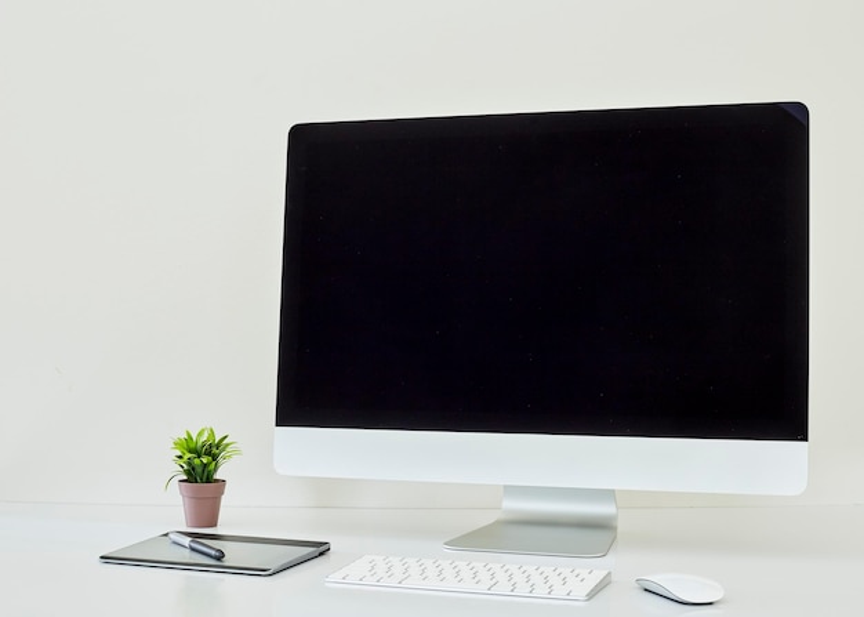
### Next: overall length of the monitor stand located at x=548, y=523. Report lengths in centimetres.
20.6 cm

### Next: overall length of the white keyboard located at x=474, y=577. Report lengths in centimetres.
27.6 cm

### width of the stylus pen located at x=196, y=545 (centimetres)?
1.1 cm

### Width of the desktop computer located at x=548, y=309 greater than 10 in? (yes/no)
yes

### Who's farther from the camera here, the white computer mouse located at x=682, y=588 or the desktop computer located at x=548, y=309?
the desktop computer

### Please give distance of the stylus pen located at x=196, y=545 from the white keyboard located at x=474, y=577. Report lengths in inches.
12.8 in

